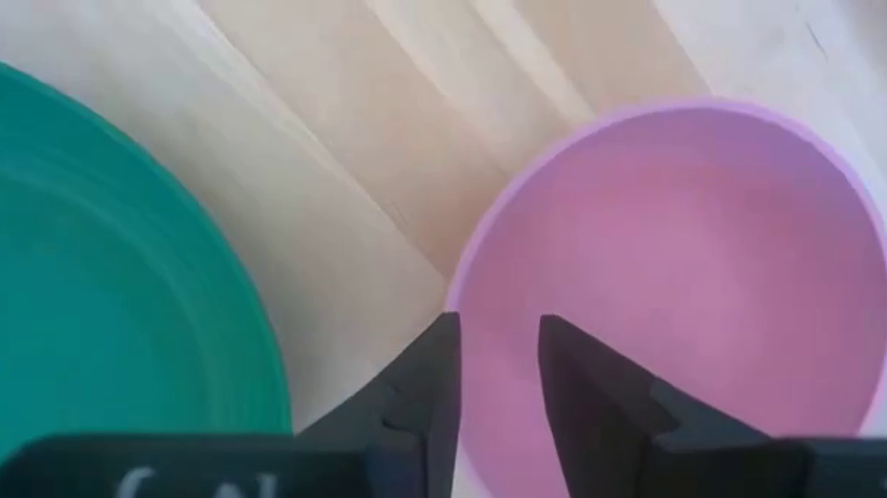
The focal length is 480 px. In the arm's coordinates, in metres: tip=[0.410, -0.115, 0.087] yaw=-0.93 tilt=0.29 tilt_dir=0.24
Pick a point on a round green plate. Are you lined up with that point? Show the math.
Round green plate: pixel (106, 282)
Where the gripper would land: (460, 291)
Offset right in the image ≈ -0.134 m
Offset up in the image ≈ 0.006 m
Image right, in the arm's axes = (cos(yaw), sin(yaw)) = (cos(-0.93), sin(-0.93)) = (0.598, -0.802)
Image up, in the arm's axes = (-sin(yaw), cos(yaw)) = (0.802, 0.598)
Move = offset right * image right + offset up * image up = -0.134 * (0.598, -0.802) + 0.006 * (0.802, 0.598) = (-0.075, 0.111) m
Target = tip + move = (0.410, -0.115) + (-0.075, 0.111) = (0.335, -0.004) m
Length of the move = sqrt((-0.075)^2 + 0.111^2) = 0.134 m
Lined up (within 0.02 m)? 0.134 >= 0.02, so no
